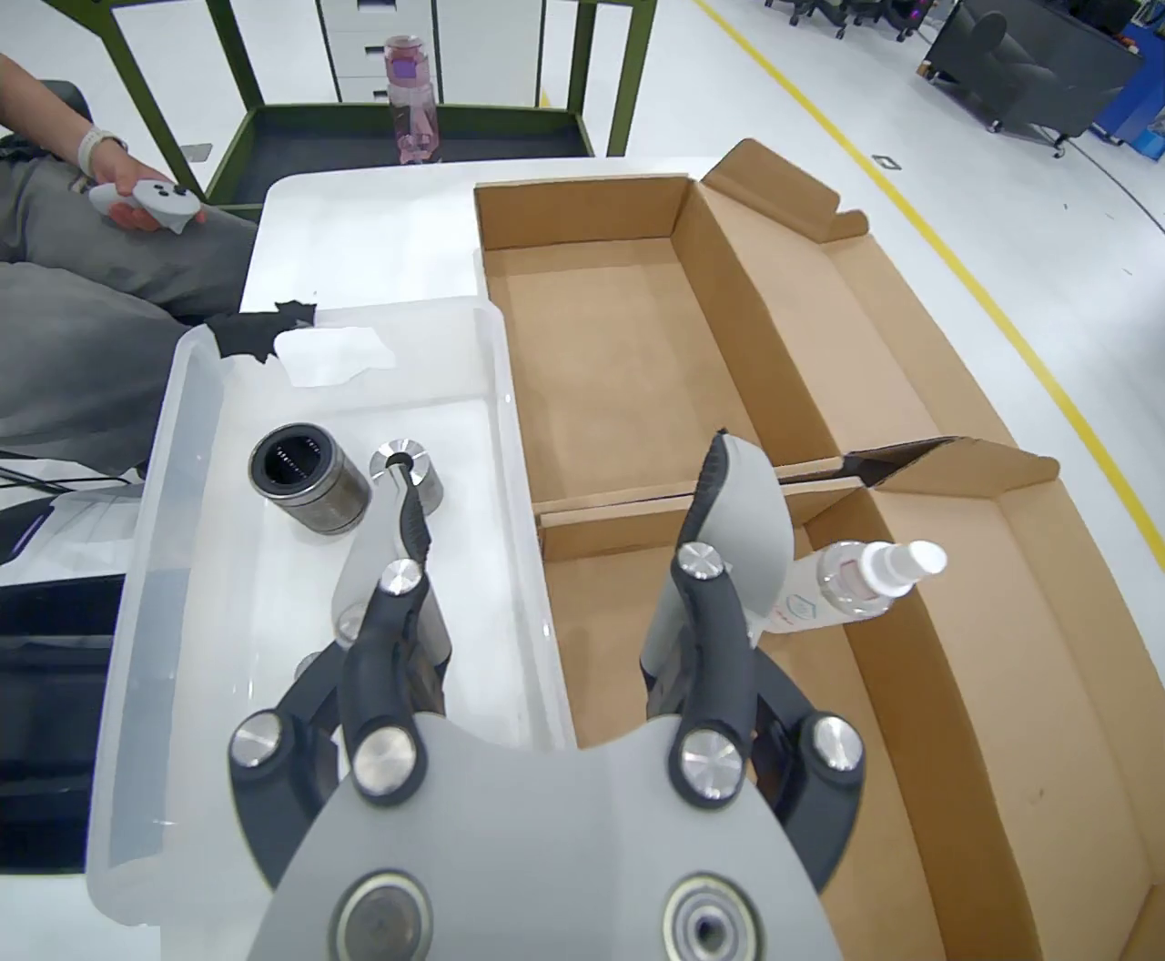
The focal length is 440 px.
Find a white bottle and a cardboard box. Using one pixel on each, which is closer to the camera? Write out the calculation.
White bottle: at (847, 581), depth ~ 20.2 cm
Cardboard box: at (665, 311), depth ~ 41.3 cm
Depths: 20.2 < 41.3
Answer: white bottle
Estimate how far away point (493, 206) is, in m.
0.398
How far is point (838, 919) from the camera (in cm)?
21.8
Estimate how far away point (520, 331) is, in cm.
39.3
